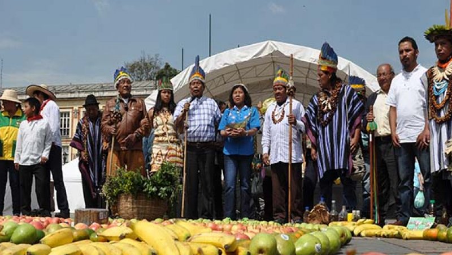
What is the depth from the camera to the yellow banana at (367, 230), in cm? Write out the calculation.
Edges: (352, 231), (381, 231)
Physical size across the view ≈ 37.9 cm
Size in the image = 381 − 352 = 29 px
Focal length ≈ 550 px
Distance = focal length × physical size / size in the image = 550 × 37.9 / 29 = 718.8 cm
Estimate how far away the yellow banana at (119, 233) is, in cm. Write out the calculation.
Edges: (98, 235), (133, 231)
Physical size across the view ≈ 25.2 cm
Size in the image = √((133 − 98)² + (235 − 231)²) = 35 px
Distance = focal length × physical size / size in the image = 550 × 25.2 / 35 = 396.0 cm
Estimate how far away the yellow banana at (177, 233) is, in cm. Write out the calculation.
Edges: (169, 224), (187, 240)
Physical size across the view ≈ 18.3 cm
Size in the image = √((187 − 169)² + (240 − 224)²) = 24 px
Distance = focal length × physical size / size in the image = 550 × 18.3 / 24 = 419.4 cm
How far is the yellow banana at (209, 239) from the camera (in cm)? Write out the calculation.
Edges: (191, 236), (236, 247)
Physical size across the view ≈ 30.1 cm
Size in the image = √((236 − 191)² + (247 − 236)²) = 46 px
Distance = focal length × physical size / size in the image = 550 × 30.1 / 46 = 359.9 cm
